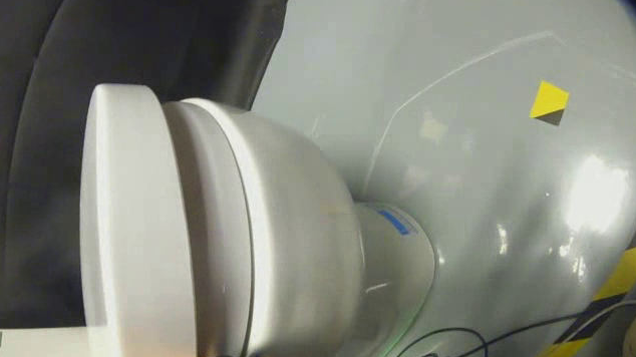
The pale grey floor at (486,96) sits 376 millimetres from the camera.
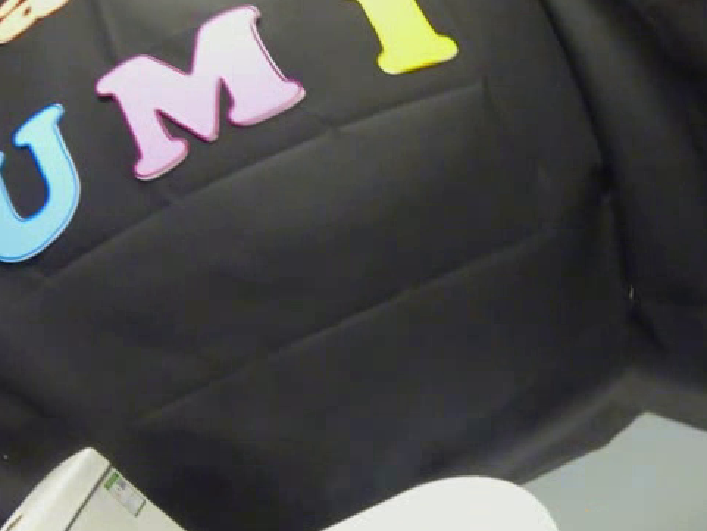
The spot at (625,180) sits 843 millimetres from the camera.
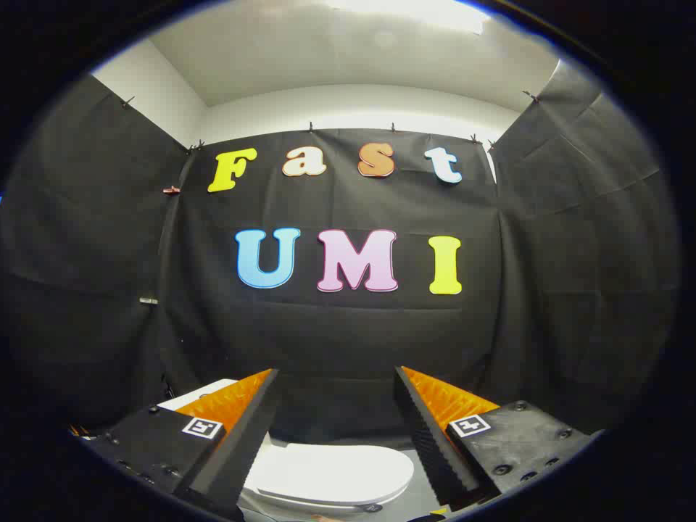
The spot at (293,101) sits 1766 millimetres from the camera.
